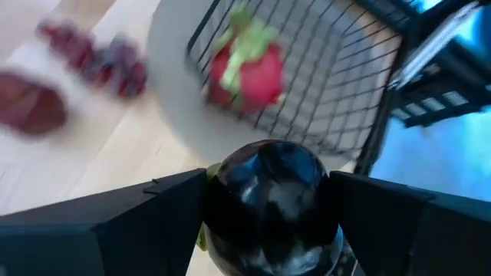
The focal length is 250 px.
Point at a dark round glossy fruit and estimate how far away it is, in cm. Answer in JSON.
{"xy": [273, 232], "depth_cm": 9.4}
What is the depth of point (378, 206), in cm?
8.2
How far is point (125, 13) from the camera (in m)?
0.333
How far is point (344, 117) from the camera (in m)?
0.411
